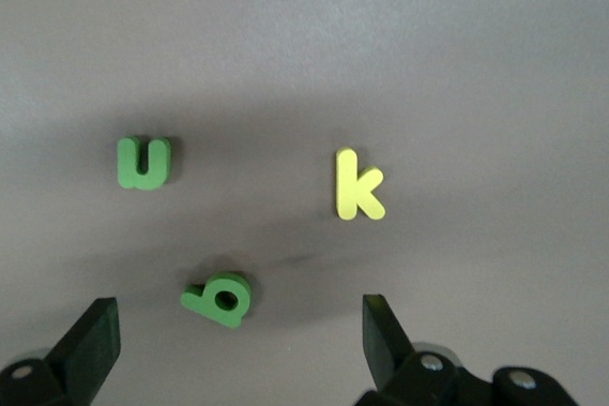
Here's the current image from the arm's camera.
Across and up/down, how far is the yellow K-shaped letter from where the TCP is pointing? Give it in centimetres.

5.0 cm right; 3.8 cm up

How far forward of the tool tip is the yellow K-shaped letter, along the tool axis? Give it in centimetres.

3.2 cm

